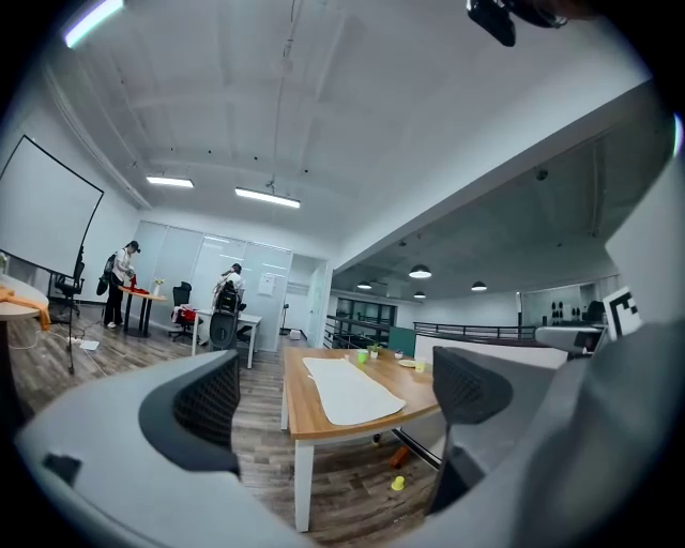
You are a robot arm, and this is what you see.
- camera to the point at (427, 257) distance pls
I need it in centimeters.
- 511.4 centimeters
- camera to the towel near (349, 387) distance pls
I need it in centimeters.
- 63.5 centimeters
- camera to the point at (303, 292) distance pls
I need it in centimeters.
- 597.6 centimeters
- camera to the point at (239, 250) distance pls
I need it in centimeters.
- 349.9 centimeters
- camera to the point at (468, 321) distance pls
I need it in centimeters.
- 495.9 centimeters
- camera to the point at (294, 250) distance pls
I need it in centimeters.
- 395.9 centimeters
